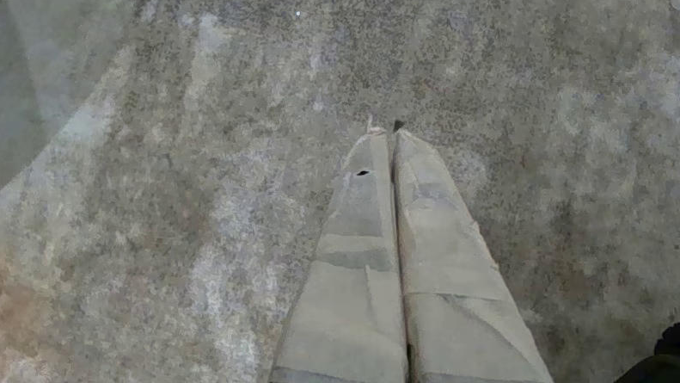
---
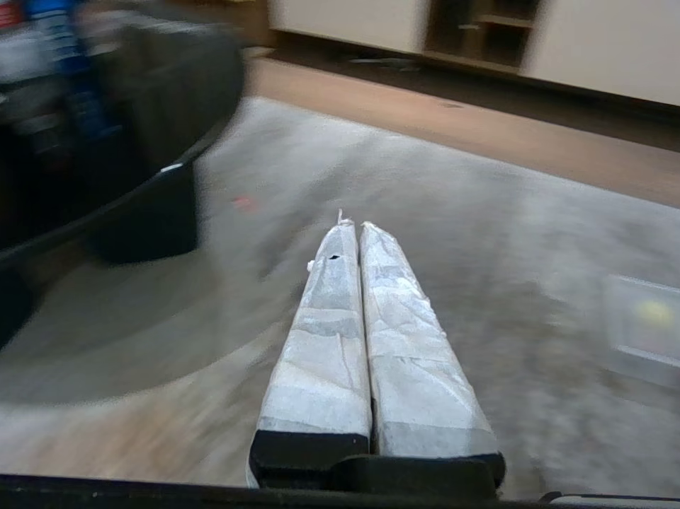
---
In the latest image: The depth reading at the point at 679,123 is sixty inches.
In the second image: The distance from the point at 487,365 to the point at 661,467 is eleven inches.
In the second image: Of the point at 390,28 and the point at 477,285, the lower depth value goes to the point at 477,285.
